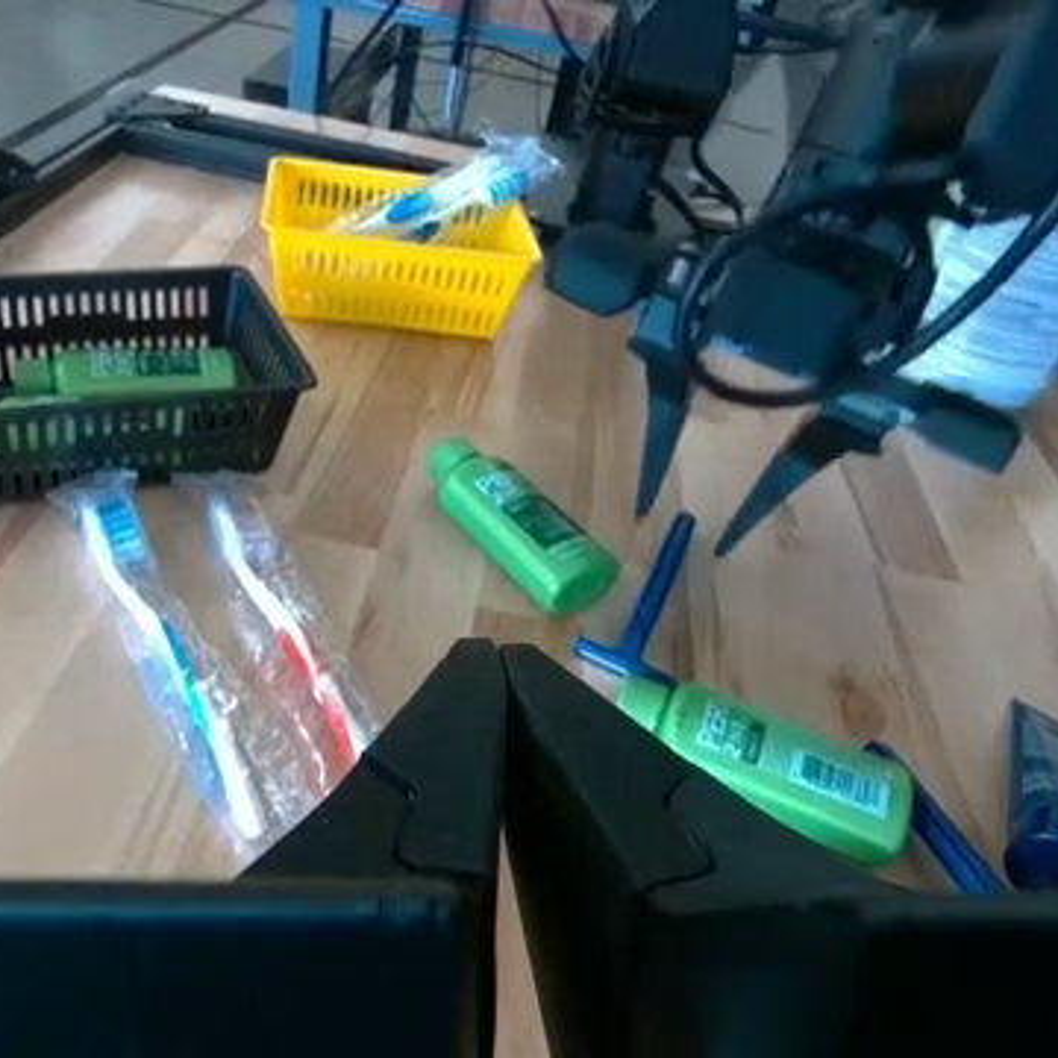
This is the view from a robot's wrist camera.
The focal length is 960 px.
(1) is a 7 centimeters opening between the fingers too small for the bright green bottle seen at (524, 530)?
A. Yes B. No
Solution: B
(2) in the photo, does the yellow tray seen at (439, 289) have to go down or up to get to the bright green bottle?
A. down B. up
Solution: A
